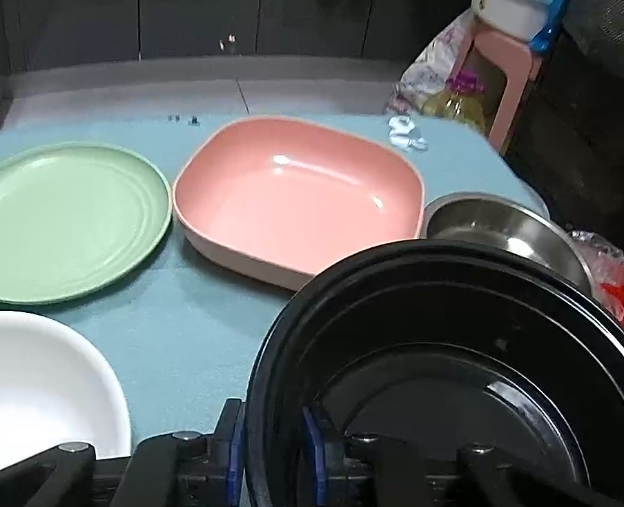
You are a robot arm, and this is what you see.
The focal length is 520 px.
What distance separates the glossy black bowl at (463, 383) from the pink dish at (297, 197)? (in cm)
~17.2 cm
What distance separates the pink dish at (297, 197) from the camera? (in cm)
~33.6 cm
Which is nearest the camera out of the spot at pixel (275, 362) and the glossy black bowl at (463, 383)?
the spot at pixel (275, 362)
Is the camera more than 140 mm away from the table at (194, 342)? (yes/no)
yes
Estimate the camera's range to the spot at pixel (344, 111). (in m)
~1.515 m
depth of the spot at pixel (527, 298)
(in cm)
~20.3 cm
